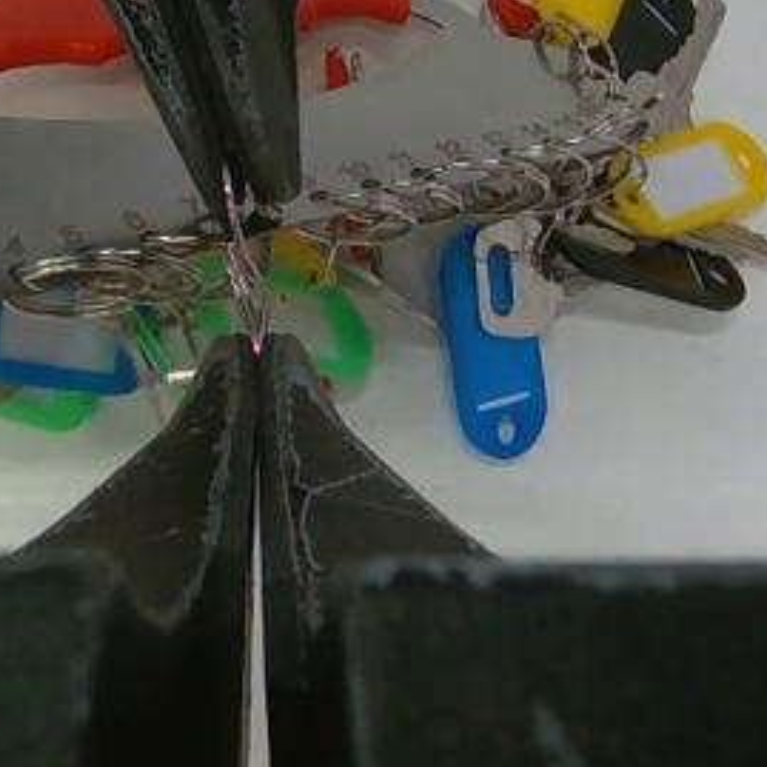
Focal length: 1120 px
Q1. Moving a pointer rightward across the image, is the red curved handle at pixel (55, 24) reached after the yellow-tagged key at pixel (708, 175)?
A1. No.

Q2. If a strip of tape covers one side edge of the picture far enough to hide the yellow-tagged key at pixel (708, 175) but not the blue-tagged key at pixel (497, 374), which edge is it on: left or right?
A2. Right.

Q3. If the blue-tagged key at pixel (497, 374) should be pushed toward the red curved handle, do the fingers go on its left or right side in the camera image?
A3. Right.

